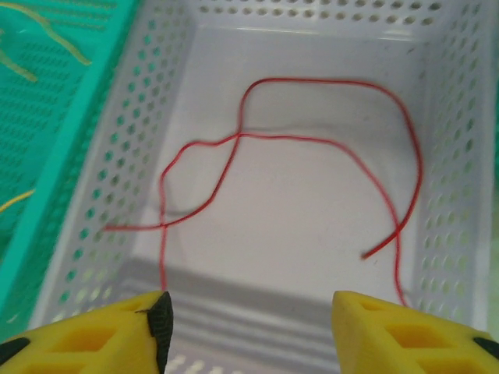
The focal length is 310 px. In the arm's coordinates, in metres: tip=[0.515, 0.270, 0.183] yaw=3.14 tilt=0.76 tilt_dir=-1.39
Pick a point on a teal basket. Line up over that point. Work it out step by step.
Teal basket: pixel (49, 116)
Going straight down, the gripper lands at: (284, 291)
Error right in the picture ≈ -0.244 m
Error up in the picture ≈ 0.180 m
Picture right, in the arm's axes = (cos(yaw), sin(yaw)) = (cos(3.14), sin(3.14)) = (-1.000, 0.002)
Picture up, in the arm's axes = (-sin(yaw), cos(yaw)) = (-0.002, -1.000)
Move = error right · picture right + error up · picture up = -0.244 · (-1.000, 0.002) + 0.180 · (-0.002, -1.000) = (0.244, -0.180) m
New position = tip + move = (0.515, 0.270) + (0.244, -0.180) = (0.759, 0.090) m
Distance to move = √(0.244² + (-0.180)²) = 0.303 m
Lined up already (within 0.02 m)? 0.303 ≥ 0.02, so no
